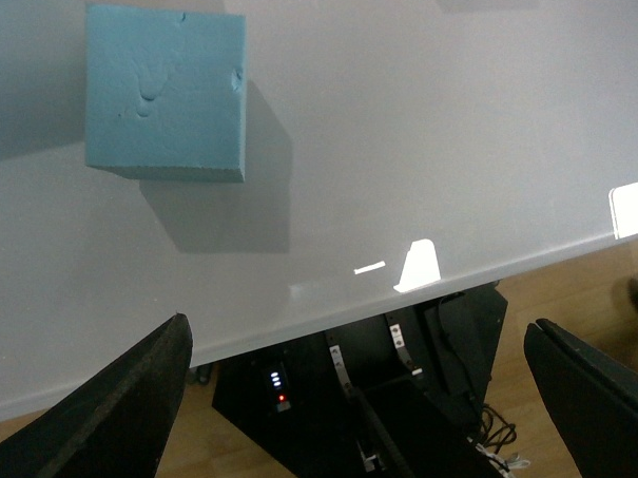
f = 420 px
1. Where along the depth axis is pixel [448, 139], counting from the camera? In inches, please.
About 10.0 in.
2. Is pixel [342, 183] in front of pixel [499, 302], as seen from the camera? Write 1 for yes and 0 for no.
1
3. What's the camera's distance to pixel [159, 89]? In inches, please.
About 6.3 in.
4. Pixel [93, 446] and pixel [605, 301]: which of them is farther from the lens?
Pixel [605, 301].
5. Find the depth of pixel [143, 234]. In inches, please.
About 8.9 in.
